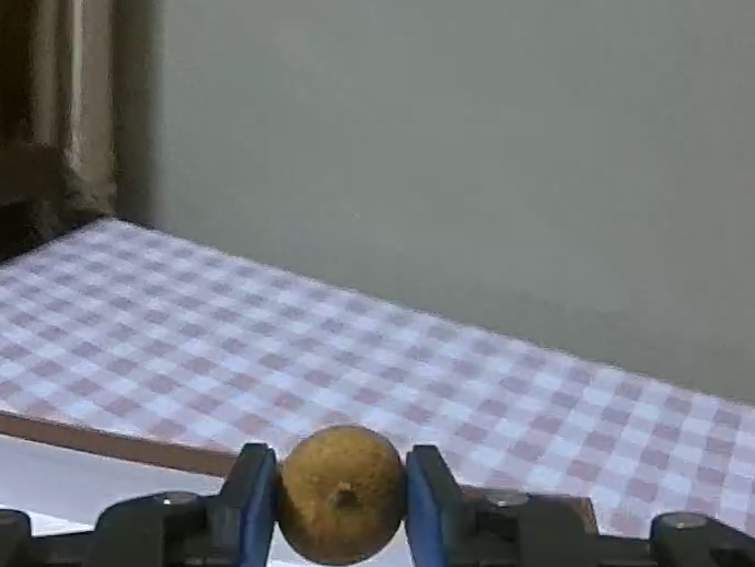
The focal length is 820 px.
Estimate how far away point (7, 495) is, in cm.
30.3
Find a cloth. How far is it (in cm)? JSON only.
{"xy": [114, 325], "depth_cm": 47.7}
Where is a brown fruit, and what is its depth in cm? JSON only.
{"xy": [338, 509], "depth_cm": 12.8}
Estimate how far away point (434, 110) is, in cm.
53.4
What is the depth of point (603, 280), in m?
0.499
